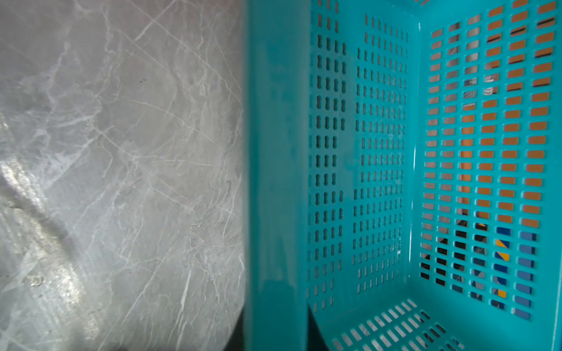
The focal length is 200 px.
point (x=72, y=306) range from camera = 13.3 cm
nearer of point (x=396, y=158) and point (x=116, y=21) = point (x=116, y=21)
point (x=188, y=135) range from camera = 15.3 cm
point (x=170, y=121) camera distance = 14.6 cm
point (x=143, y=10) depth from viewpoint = 13.1 cm
